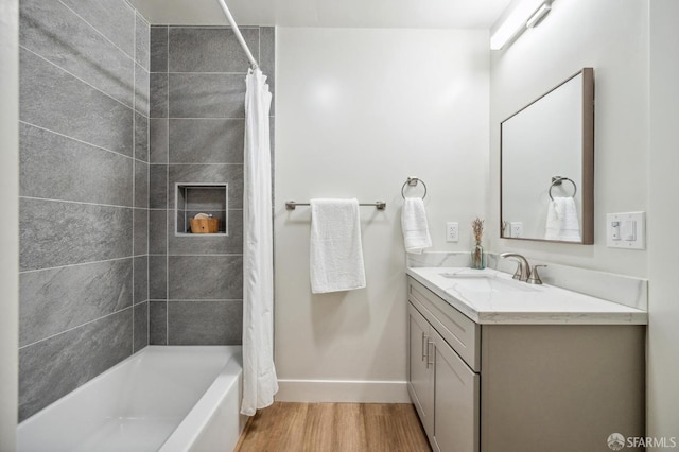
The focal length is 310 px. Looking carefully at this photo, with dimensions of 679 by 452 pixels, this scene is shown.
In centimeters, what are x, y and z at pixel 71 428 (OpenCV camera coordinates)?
(-116, 87, 133)

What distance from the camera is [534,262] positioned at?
155cm

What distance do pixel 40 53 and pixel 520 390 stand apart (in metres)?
2.14

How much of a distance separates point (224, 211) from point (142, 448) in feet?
4.22

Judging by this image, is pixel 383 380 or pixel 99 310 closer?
pixel 99 310

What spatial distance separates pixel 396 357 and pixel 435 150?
1372mm

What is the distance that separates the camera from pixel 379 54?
6.53ft

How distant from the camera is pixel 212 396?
139 cm

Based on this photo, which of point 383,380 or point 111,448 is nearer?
point 111,448

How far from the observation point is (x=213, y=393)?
142cm

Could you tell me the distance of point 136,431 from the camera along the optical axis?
5.10ft

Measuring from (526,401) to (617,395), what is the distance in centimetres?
29

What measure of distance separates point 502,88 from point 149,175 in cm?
225

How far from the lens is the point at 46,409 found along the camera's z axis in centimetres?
123

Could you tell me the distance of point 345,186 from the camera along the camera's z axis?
200 centimetres

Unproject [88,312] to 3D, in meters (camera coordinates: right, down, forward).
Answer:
(-1.19, 0.41, 1.45)

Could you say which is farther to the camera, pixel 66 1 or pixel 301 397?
pixel 301 397

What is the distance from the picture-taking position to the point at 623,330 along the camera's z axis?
97 centimetres

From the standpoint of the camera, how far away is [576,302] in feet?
3.55

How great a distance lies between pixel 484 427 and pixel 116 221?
1905 millimetres

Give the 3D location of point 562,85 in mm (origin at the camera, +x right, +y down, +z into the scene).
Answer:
(979, -616, 1343)
